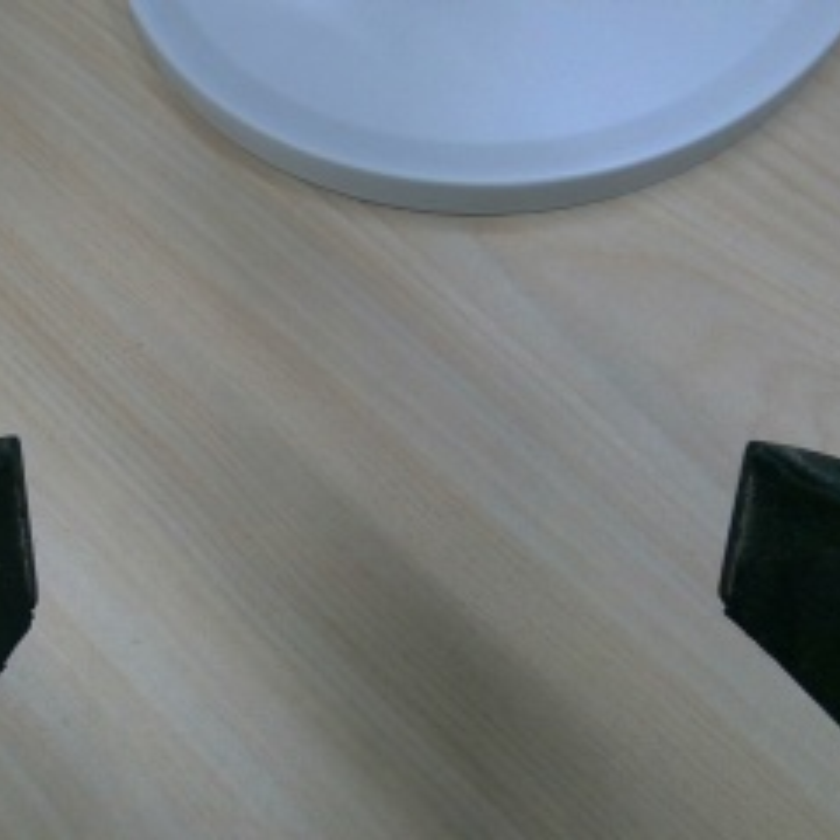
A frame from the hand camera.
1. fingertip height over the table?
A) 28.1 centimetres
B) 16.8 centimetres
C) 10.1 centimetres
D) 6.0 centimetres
D
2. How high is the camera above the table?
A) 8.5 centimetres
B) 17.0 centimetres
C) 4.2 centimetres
B
